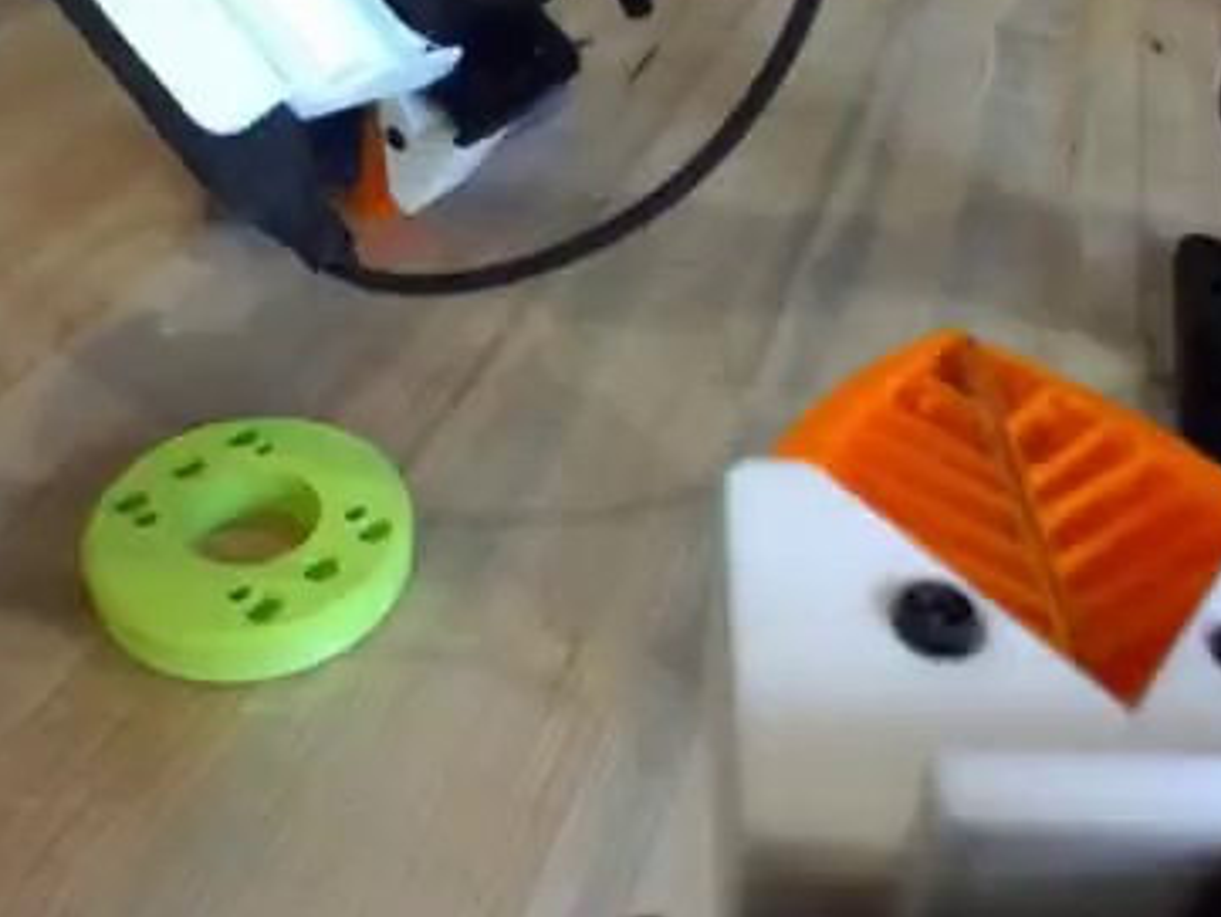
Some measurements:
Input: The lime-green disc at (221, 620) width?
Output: Approximately 8.7 cm.
